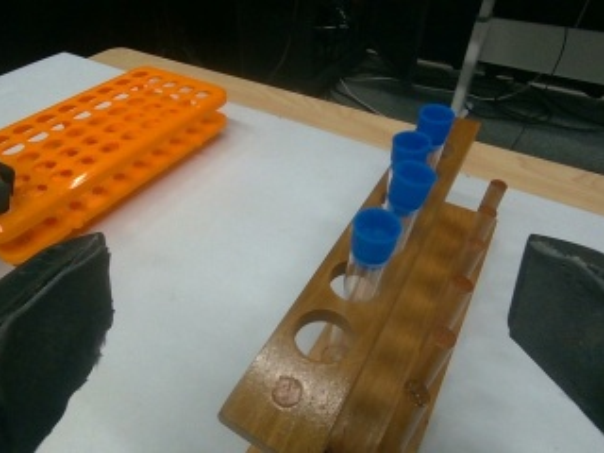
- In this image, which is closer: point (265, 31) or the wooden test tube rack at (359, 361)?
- the wooden test tube rack at (359, 361)
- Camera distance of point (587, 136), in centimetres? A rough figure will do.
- 162 centimetres
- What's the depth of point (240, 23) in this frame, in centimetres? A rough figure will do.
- 147 centimetres
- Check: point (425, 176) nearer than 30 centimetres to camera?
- yes
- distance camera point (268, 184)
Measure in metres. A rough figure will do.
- 0.36 metres
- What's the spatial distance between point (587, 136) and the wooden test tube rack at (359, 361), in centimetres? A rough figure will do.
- 185 centimetres
